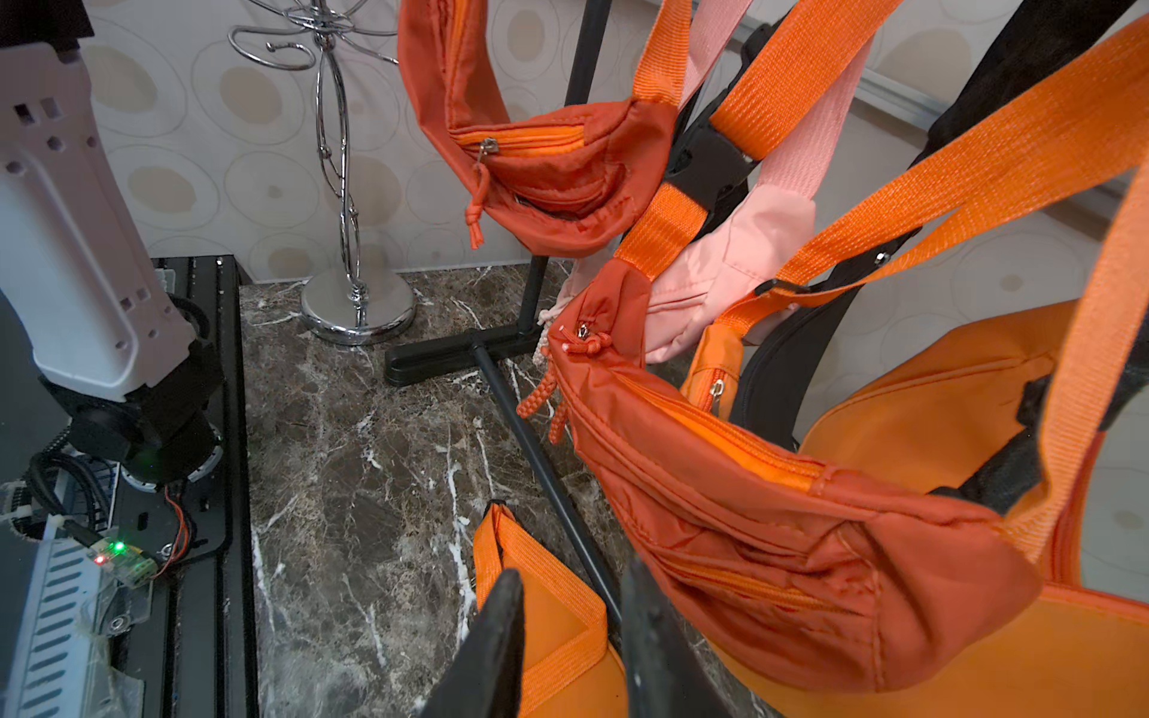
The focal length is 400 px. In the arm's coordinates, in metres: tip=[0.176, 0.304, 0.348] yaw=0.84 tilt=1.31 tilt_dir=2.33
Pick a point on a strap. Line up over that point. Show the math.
Strap: pixel (500, 537)
Where the gripper would land: below the picture
Gap right in the picture ≈ 0.009 m
Gap up in the picture ≈ 0.149 m
Picture right, in the arm's axes = (cos(yaw), sin(yaw)) = (cos(0.84), sin(0.84)) = (0.667, 0.745)
Picture up, in the arm's axes = (-sin(yaw), cos(yaw)) = (-0.745, 0.667)
Move = gap right × picture right + gap up × picture up = 0.009 × (0.667, 0.745) + 0.149 × (-0.745, 0.667) = (-0.105, 0.106) m
New position = tip + move = (0.176, 0.304) + (-0.105, 0.106) = (0.071, 0.410) m
Distance to move = √((-0.105)² + 0.106²) = 0.149 m
Lined up before the move (within 0.02 m)? 0.149 ≥ 0.02, so no
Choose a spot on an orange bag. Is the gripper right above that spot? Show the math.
Orange bag: pixel (839, 577)
Where the gripper would land: below the picture
Gap right in the picture ≈ 0.115 m
Gap up in the picture ≈ 0.026 m
Picture right, in the arm's axes = (cos(yaw), sin(yaw)) = (cos(0.84), sin(0.84)) = (0.667, 0.745)
Picture up, in the arm's axes = (-sin(yaw), cos(yaw)) = (-0.745, 0.667)
Move = gap right × picture right + gap up × picture up = 0.115 × (0.667, 0.745) + 0.026 × (-0.745, 0.667) = (0.057, 0.103) m
New position = tip + move = (0.176, 0.304) + (0.057, 0.103) = (0.233, 0.407) m
Distance to move = √(0.057² + 0.103²) = 0.118 m
Lined up (within 0.02 m)? 0.118 ≥ 0.02, so no
